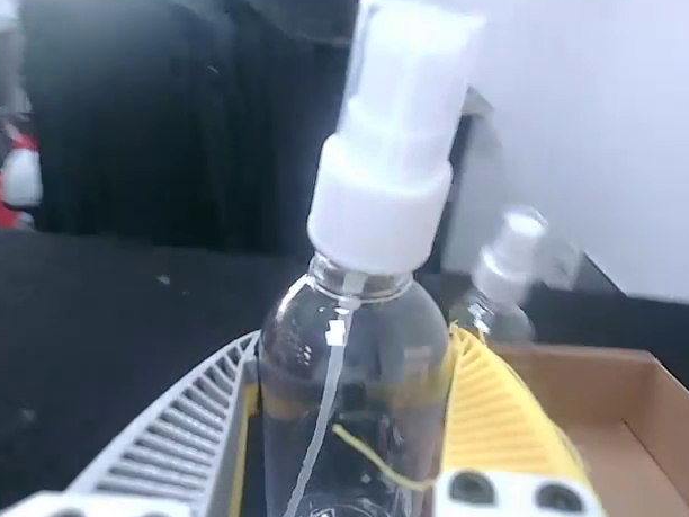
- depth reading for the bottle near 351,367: 10.1 cm
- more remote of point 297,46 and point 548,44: point 548,44
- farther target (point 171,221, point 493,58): point 493,58
